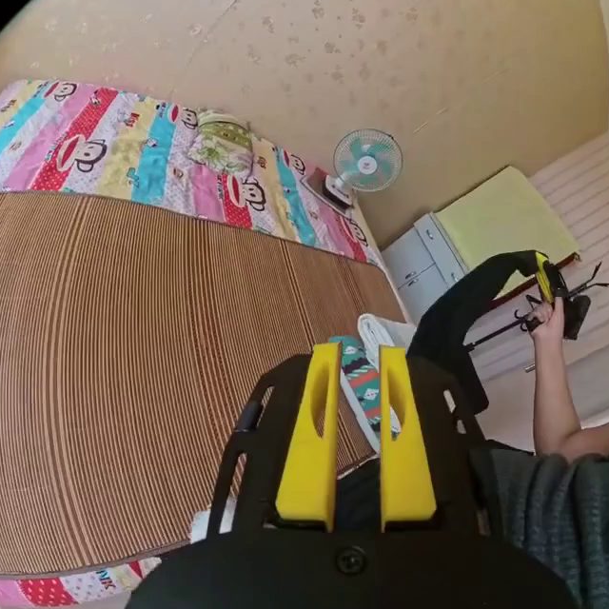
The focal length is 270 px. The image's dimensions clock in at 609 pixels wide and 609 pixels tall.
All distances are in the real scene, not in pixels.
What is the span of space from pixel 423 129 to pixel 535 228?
1144 millimetres

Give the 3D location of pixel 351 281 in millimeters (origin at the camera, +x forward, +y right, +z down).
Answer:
(1121, 195, -100)

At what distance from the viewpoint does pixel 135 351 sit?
0.507 meters

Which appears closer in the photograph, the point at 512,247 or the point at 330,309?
the point at 330,309

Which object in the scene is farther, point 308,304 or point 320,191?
point 320,191

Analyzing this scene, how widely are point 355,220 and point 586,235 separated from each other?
2004 mm

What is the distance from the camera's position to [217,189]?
91.7 cm

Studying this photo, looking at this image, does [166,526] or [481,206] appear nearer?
[166,526]

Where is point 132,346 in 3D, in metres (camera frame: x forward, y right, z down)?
(0.507, -0.363, 0.072)

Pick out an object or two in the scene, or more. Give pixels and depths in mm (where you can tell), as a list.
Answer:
- striped bamboo mat (122, 343)
- bright cartoon-print sheet (122, 142)
- bed (93, 381)
- patterned strap (362, 385): 701 mm
- dark band (464, 304)
- small teal fan (364, 161): 1272 mm

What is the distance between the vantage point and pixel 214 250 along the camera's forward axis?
77.2 cm

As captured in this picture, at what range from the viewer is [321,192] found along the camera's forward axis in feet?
4.549

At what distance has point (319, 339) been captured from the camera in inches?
32.52

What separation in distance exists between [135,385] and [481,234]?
2.318 meters

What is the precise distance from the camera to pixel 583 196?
1388mm

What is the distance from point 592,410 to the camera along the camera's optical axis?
120.4 cm

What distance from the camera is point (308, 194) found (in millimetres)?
1299

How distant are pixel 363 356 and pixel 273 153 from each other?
1129 mm
